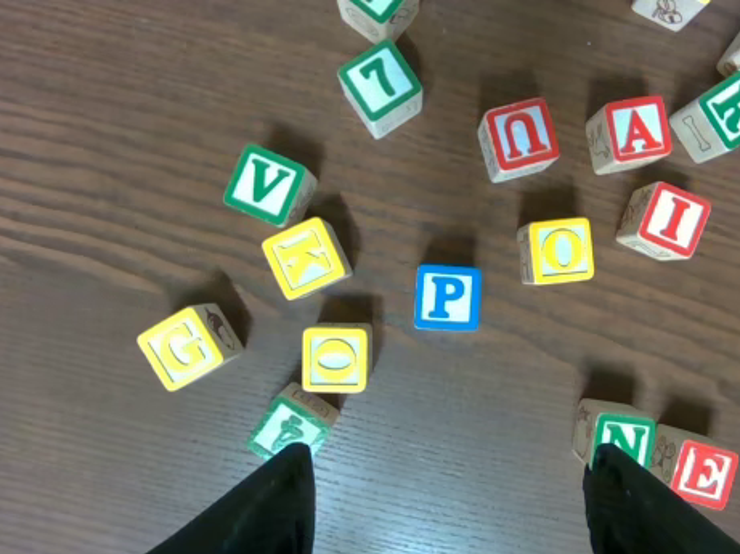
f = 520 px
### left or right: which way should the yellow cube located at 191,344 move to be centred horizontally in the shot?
right

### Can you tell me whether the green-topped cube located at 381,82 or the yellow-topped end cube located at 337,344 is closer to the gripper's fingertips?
yellow-topped end cube

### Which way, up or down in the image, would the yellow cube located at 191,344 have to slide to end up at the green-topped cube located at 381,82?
up

